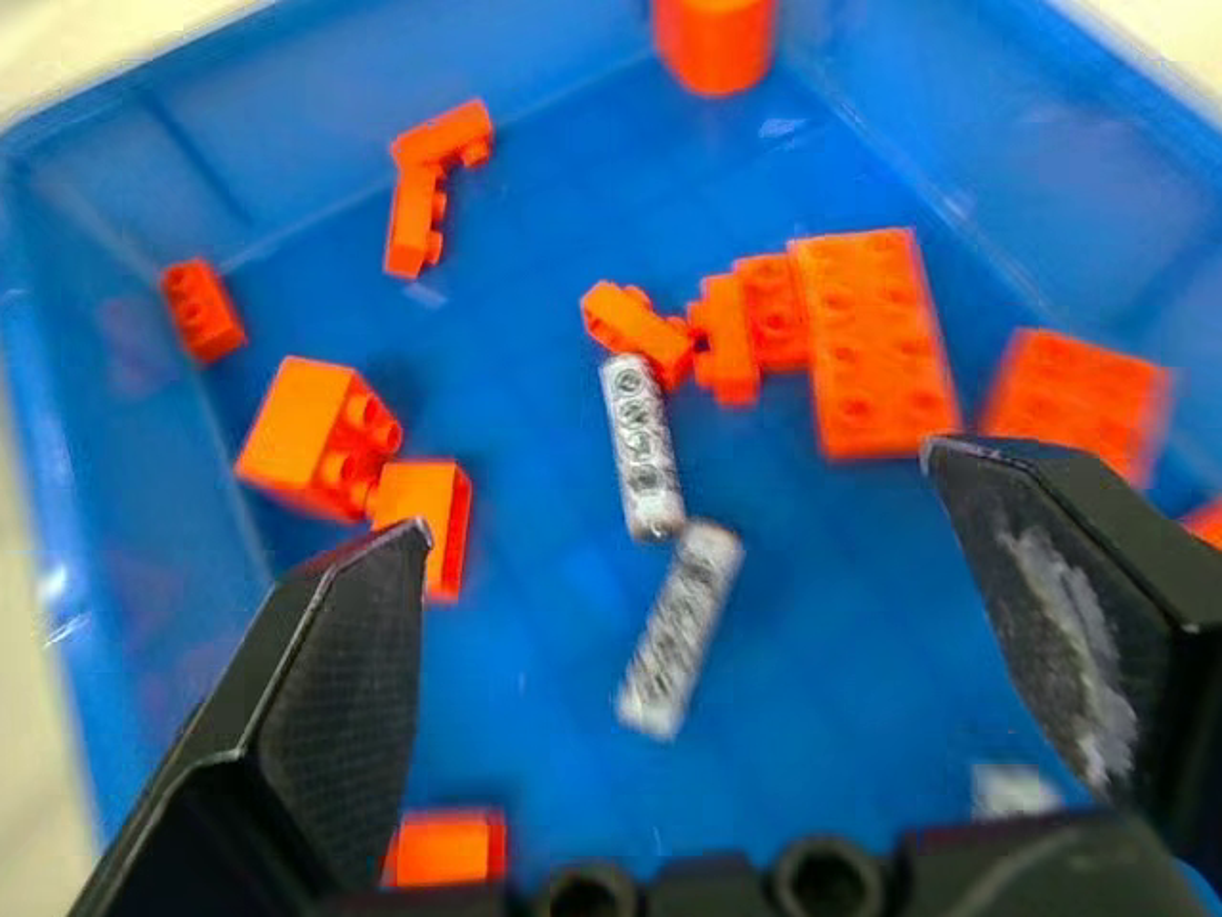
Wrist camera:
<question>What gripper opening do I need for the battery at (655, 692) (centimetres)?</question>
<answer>1.4 cm</answer>
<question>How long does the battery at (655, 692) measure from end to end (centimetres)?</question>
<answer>4.8 cm</answer>
